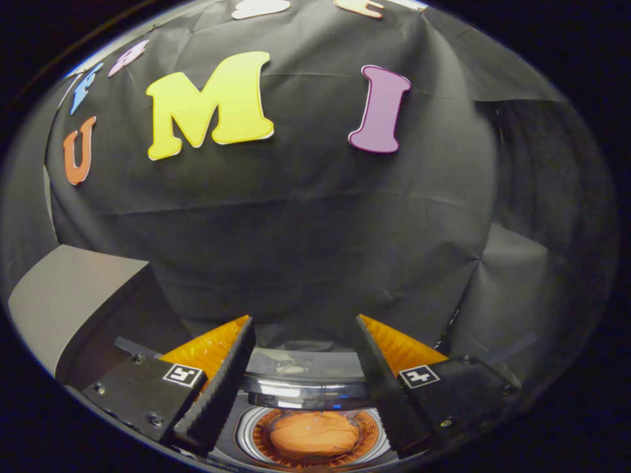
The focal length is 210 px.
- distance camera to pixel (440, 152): 43 cm.
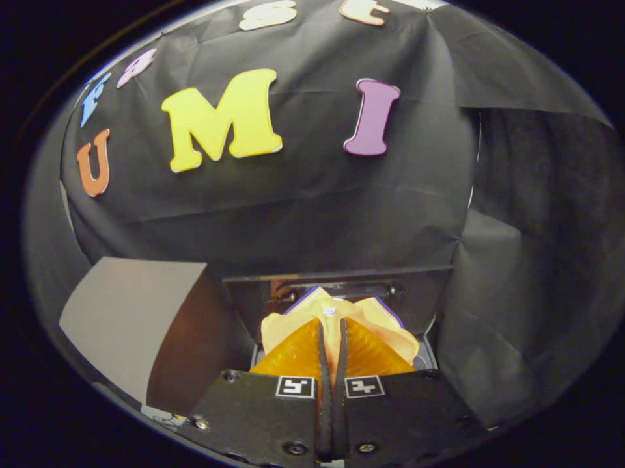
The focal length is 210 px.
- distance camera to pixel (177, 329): 21 cm.
